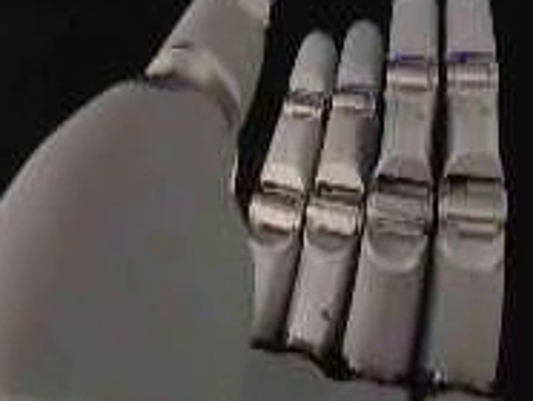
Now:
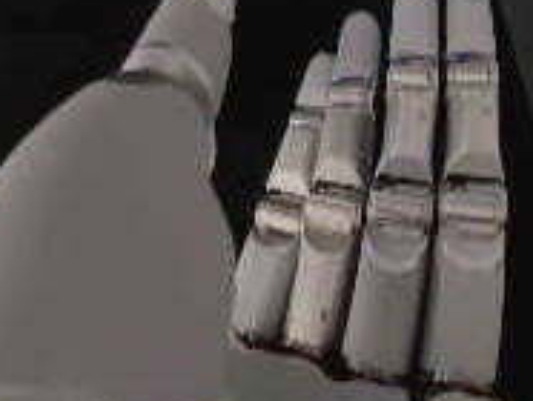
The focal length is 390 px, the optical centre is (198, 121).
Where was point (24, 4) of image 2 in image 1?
out of view
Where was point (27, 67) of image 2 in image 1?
[22, 38]
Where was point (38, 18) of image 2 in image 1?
out of view
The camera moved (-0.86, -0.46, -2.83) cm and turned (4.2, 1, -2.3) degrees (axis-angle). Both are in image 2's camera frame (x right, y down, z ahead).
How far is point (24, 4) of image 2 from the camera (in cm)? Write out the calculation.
Match in image 1: out of view, so can't triangulate
Depth ≈ 91.0 cm
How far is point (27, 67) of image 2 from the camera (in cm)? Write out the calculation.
Match in image 1: (22, 38)
Lens distortion: too large to triangulate
Depth ≈ 84.7 cm
